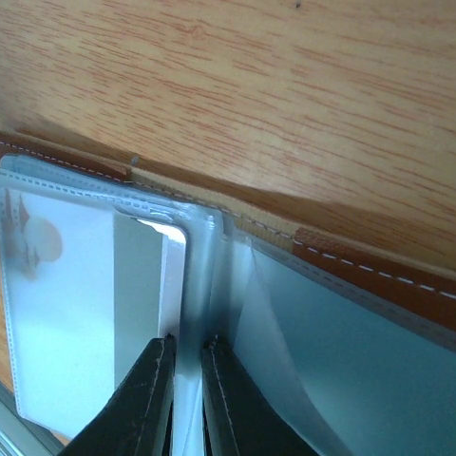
Operator: What lateral offset do the fingertips have to make up to be aligned with the card holder at x=362, y=374? Spell it out.
Robot: right: thirty-four millimetres
Operator: What depth does the camera see the card holder at x=362, y=374 at? Spell it out.
Robot: seventy-two millimetres
